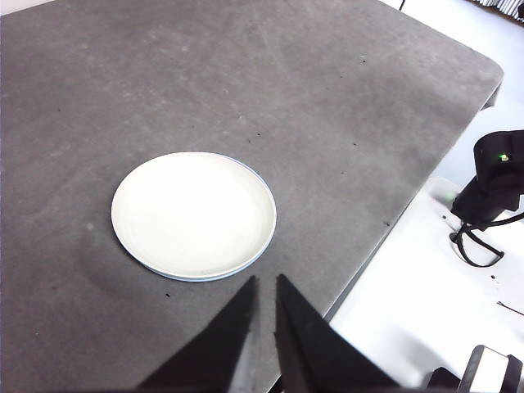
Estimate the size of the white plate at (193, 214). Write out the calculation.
True span ≈ 21.1 cm
Edges: (111, 216), (276, 216)
Apparent span = 276 - 111 = 165 px
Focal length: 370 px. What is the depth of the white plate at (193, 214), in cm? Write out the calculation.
Distance = focal length * true span / apparent span = 370 * 21.1 / 165 = 47.3 cm
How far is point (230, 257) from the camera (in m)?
0.47
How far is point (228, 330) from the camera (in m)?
0.09
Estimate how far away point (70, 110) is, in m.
0.58
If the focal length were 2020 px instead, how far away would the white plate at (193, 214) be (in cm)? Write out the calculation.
Distance = focal length * true span / apparent span = 2020 * 21.1 / 165 = 258.3 cm
